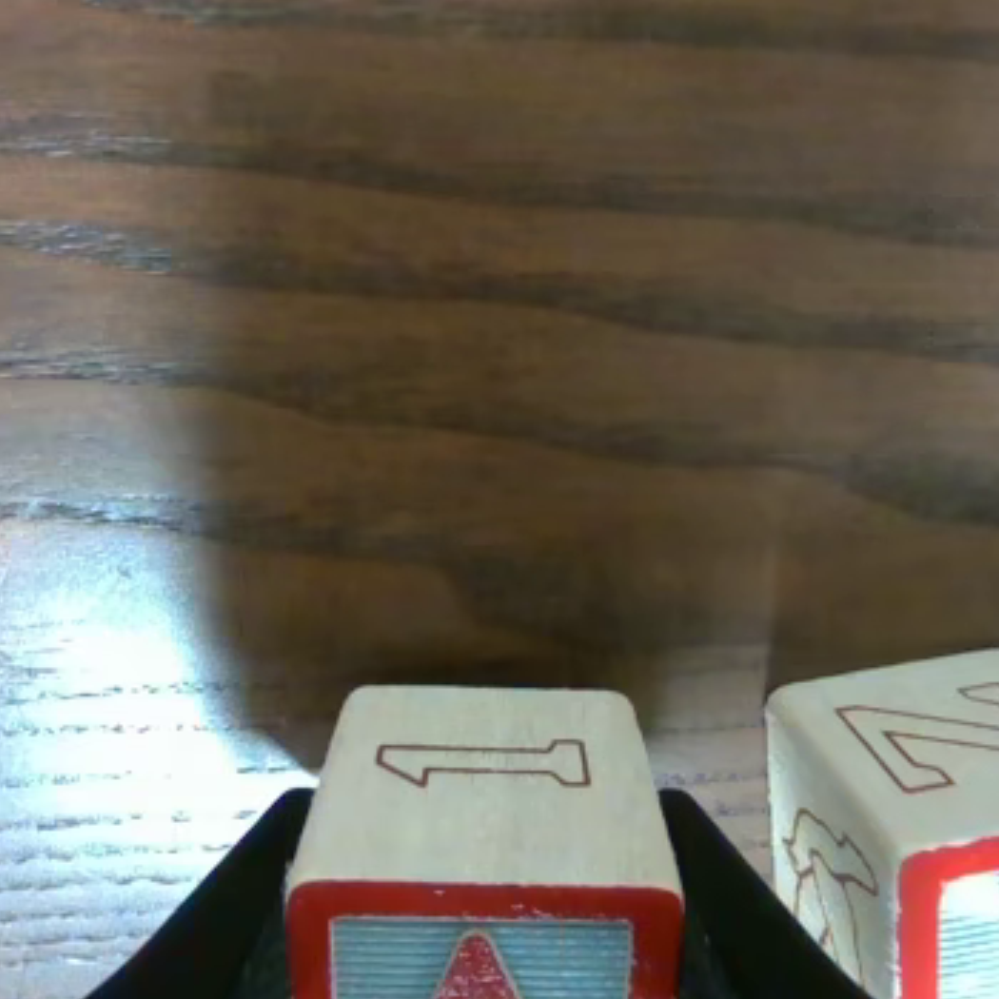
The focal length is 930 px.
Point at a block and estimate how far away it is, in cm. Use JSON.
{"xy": [483, 894], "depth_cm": 6.7}
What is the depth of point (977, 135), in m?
0.09
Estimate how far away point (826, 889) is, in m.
0.09
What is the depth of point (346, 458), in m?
0.09
